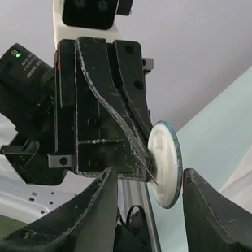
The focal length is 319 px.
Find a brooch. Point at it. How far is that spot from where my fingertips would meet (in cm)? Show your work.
Where the fingertips would meet: pixel (149, 173), depth ≈ 14.9 cm
Brooch: pixel (164, 163), depth ≈ 15.3 cm
Forward = object depth - fingertip depth = 15.3 - 14.9 = 0.4 cm
Right of the fingertips ≈ 0.7 cm
Down from the fingertips ≈ -0.5 cm
Distance = √(forward² + right² + down²) = √(0.4² + 0.7² + (-0.5)²) = 0.9 cm
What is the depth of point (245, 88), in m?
0.66
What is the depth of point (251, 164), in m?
0.46
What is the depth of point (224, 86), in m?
0.76
